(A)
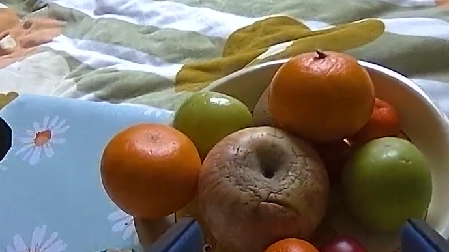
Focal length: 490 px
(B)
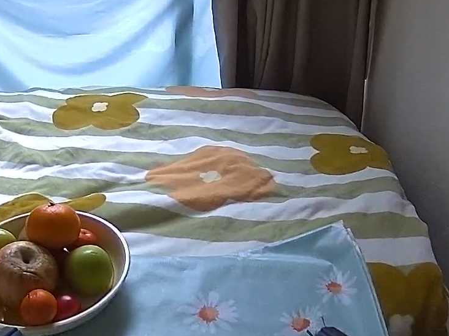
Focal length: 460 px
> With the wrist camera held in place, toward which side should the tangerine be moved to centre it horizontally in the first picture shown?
left
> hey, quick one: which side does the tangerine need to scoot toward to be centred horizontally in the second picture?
right
